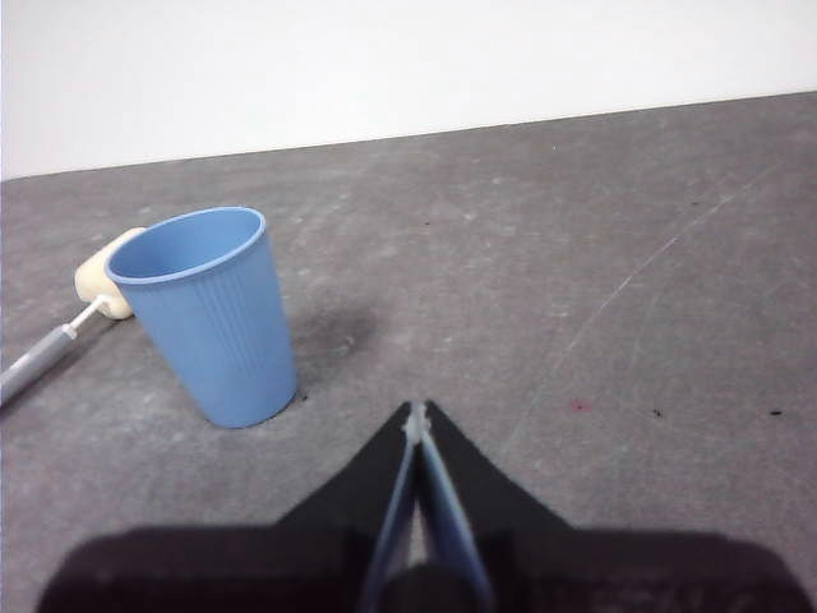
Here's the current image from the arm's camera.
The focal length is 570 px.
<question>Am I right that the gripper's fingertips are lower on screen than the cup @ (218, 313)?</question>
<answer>Yes.</answer>
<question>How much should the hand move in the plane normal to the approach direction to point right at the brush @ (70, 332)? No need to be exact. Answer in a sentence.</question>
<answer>The alignment correction needed for the brush @ (70, 332) in the tool frame is 251 millimetres to the left and 98 millimetres down.</answer>
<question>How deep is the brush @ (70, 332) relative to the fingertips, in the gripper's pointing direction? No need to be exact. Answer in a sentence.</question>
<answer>Depth-wise, along the approach, the brush @ (70, 332) lies in front of the fingers by 268 millimetres.</answer>
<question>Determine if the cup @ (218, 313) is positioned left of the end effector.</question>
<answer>Yes</answer>
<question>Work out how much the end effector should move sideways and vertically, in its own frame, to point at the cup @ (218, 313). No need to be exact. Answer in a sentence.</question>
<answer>To line the gripper up with the cup @ (218, 313) in its own frame, it should move 95 millimetres to the left and 32 millimetres down.</answer>
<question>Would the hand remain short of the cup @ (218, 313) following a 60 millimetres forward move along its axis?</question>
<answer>Yes</answer>
